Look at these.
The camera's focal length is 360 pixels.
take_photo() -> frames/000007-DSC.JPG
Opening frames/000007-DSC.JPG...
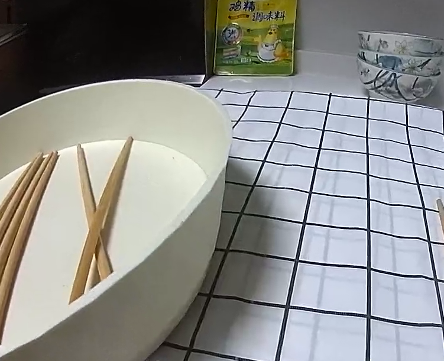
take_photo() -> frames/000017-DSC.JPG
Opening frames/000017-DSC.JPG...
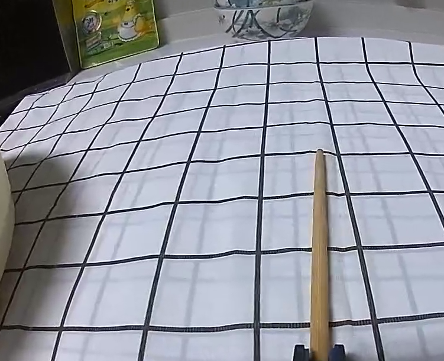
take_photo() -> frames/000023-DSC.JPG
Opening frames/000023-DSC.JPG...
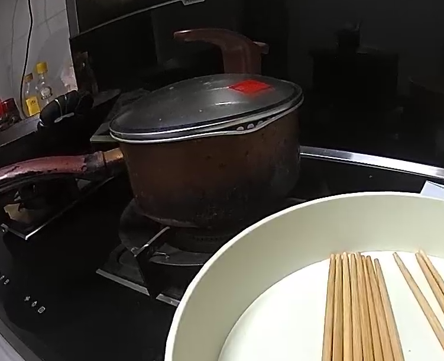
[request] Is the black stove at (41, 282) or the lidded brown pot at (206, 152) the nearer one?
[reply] The lidded brown pot
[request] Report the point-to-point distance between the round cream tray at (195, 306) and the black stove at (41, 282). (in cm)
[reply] Approximately 30.4 cm
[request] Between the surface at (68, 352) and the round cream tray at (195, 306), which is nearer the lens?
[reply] The round cream tray at (195, 306)
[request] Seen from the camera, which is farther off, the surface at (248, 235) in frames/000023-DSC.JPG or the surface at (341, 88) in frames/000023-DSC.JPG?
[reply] The surface at (341, 88) in frames/000023-DSC.JPG
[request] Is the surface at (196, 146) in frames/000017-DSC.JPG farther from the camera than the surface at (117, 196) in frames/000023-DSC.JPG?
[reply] Nope
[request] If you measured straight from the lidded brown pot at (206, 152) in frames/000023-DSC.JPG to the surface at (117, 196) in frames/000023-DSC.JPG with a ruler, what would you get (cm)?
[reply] Approximately 34.5 cm
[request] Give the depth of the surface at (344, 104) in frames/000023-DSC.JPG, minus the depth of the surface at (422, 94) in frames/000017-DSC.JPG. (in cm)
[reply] 26.6 cm
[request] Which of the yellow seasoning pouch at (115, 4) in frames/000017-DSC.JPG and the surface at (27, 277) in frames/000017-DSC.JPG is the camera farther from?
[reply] The yellow seasoning pouch at (115, 4) in frames/000017-DSC.JPG
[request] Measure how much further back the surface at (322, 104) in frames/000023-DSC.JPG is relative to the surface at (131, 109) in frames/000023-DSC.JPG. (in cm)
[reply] Approximately 22.0 cm
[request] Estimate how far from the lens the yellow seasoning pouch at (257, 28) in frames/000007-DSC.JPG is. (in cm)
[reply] Approximately 55.4 cm
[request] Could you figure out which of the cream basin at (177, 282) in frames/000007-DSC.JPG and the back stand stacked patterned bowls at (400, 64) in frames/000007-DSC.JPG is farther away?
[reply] The back stand stacked patterned bowls
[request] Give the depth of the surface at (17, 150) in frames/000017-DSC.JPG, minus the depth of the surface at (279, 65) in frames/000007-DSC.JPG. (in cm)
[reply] -23.2 cm
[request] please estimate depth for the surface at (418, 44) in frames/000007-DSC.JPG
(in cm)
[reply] Approximately 38.5 cm
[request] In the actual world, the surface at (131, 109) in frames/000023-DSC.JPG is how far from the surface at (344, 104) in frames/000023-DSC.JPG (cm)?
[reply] Approximately 34.5 cm
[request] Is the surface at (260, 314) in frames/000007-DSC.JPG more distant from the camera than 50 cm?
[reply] Nope
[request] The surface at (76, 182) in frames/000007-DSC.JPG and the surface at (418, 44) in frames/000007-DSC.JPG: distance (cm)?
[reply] Approximately 40.6 cm
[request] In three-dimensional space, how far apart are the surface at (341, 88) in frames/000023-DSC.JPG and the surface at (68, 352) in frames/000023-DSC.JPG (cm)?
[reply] Approximately 51.1 cm
